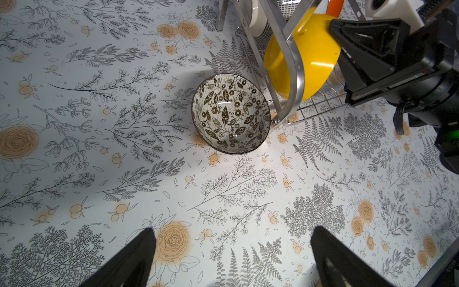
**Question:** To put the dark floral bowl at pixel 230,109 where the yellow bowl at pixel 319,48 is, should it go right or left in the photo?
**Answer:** Right.

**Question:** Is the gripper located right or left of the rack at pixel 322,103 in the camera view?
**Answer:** Left.

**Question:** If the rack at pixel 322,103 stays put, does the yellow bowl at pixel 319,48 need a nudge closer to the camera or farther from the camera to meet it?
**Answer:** Farther.

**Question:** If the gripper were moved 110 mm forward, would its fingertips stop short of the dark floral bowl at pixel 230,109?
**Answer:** Yes.

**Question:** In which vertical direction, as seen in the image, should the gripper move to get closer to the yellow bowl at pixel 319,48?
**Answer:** Up.

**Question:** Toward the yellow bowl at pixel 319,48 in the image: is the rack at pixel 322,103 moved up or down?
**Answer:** Up.

